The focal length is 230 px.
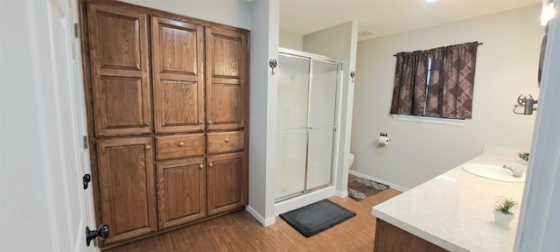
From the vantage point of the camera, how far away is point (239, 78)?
2.47 metres

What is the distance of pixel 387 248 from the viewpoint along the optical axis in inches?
45.6

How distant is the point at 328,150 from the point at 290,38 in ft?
5.89

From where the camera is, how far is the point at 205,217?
2.44 m

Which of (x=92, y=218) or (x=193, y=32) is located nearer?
(x=92, y=218)

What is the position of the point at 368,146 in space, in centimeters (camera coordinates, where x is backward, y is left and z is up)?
(-384, -148, -34)

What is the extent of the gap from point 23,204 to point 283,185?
2635mm

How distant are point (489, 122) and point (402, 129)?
0.96 metres

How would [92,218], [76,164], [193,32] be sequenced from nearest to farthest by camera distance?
[76,164] → [92,218] → [193,32]

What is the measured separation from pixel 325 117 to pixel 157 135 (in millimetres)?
2048

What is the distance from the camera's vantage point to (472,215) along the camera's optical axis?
116 centimetres

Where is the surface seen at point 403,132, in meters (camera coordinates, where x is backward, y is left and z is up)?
(-3.40, -1.83, -0.10)

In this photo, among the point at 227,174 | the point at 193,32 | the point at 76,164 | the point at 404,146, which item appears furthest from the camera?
the point at 404,146

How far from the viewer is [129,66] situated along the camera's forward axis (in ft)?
6.21

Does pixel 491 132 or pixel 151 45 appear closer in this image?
pixel 151 45

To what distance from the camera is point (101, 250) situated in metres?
1.96

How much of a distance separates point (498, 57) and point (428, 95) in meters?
0.78

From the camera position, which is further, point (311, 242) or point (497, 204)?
point (311, 242)

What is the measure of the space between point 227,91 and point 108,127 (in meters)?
1.07

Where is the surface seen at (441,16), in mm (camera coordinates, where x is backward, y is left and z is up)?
(-2695, -1891, 1286)

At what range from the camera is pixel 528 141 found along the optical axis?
240cm

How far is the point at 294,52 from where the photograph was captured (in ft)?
8.64

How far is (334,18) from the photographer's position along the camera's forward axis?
2.88 meters
